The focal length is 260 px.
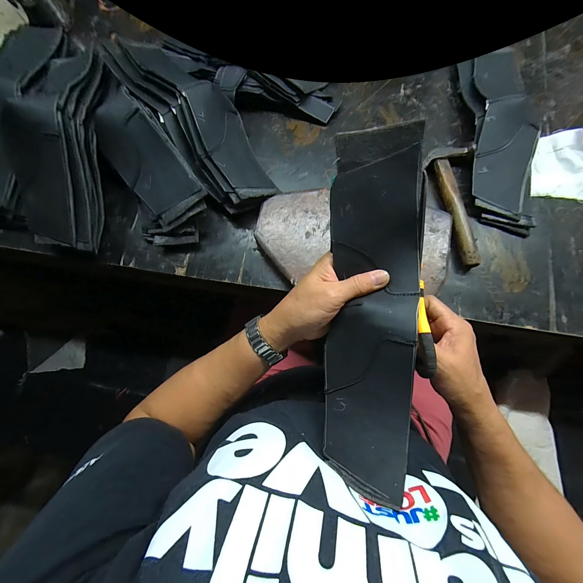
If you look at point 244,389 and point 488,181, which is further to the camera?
point 488,181

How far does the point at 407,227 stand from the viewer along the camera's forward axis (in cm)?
23.8

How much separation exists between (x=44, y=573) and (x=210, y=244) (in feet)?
1.10

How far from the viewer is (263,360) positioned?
0.928 ft

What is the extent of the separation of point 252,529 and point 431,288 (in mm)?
324

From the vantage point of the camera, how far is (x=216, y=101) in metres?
0.36

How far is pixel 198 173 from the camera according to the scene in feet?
1.19

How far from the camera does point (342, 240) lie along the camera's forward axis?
248mm

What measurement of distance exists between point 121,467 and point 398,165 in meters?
0.34

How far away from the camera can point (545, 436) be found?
515 millimetres

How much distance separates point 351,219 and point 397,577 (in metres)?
0.25

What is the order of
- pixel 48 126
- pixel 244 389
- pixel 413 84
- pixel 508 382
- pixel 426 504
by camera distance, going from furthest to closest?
pixel 508 382
pixel 413 84
pixel 48 126
pixel 244 389
pixel 426 504

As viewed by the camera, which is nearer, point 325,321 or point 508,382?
point 325,321

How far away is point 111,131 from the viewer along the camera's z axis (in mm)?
345

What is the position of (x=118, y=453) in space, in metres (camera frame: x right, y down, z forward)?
(-0.156, 0.145, 0.231)

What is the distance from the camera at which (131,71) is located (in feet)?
1.17

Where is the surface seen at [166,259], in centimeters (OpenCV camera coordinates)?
(-18.8, -4.7, 38.5)

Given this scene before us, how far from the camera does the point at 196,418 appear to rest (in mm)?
282

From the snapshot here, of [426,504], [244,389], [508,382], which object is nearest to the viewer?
[426,504]

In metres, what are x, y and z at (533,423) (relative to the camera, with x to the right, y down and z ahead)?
(0.488, 0.266, 0.518)

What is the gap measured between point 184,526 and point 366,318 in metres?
0.19

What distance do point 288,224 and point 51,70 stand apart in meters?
0.43

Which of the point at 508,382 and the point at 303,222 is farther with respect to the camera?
the point at 508,382
